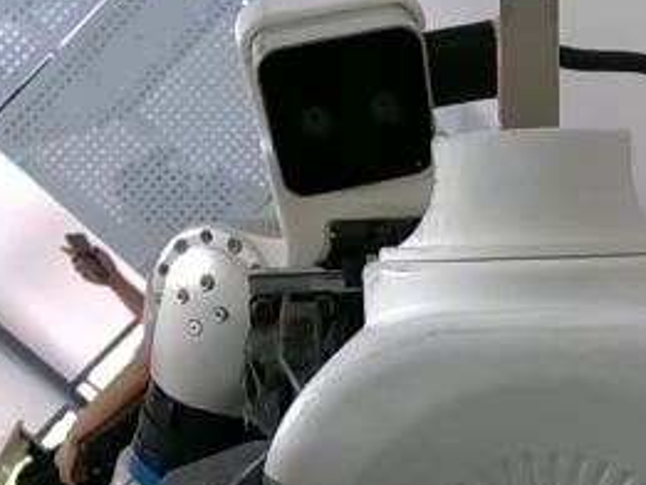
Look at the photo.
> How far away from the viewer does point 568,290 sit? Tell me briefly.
Estimated at 9.5 centimeters.
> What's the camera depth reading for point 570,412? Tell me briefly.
Maybe 8.7 centimeters.
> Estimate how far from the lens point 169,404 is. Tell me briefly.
Roughly 35.4 centimeters.
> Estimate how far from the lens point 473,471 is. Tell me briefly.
Maybe 8.9 centimeters.
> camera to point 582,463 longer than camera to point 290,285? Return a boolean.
false
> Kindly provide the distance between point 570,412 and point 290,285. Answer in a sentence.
The distance is about 16.8 centimeters.
